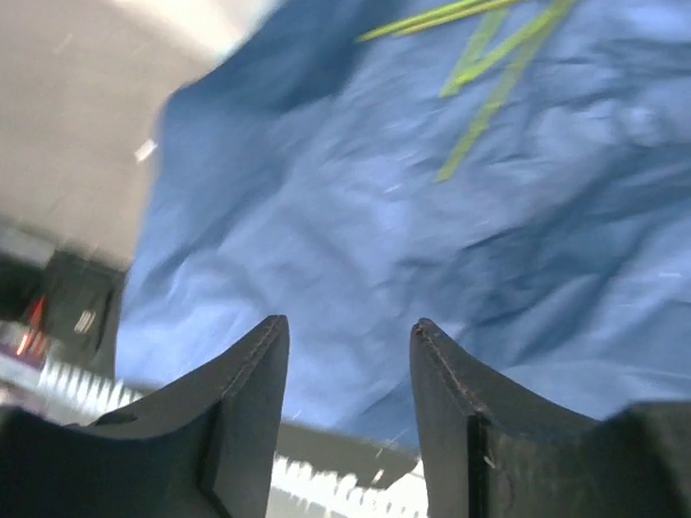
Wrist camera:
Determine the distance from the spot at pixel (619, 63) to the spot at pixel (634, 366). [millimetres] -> I get 214 millimetres.
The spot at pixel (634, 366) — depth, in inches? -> 8.5 inches, roughly.
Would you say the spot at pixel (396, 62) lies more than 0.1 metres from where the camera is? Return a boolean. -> true
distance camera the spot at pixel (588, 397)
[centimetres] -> Looks like 23.1 centimetres.
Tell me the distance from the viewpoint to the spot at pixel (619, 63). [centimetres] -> I'd estimate 32.3 centimetres.
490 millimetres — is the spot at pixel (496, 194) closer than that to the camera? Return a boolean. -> true
